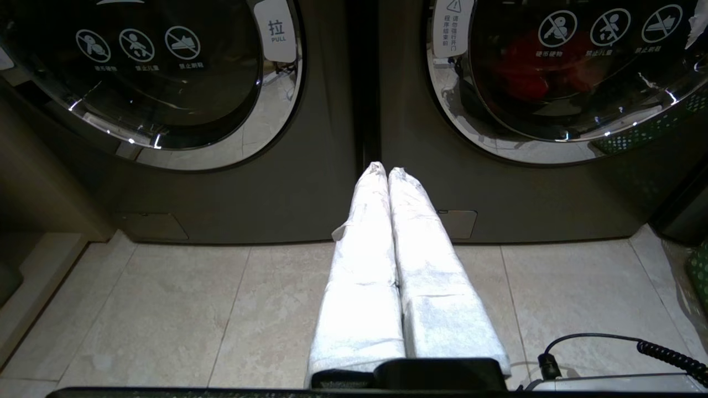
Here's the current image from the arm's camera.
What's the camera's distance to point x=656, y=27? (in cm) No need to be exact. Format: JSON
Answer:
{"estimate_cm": 55}
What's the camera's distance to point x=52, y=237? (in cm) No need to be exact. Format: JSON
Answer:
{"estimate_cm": 104}
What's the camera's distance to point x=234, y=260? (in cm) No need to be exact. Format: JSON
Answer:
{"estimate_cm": 101}
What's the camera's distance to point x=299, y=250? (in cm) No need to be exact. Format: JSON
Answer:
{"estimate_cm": 102}
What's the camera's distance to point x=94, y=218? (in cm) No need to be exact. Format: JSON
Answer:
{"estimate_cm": 99}
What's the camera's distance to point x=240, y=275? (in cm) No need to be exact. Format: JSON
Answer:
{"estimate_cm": 98}
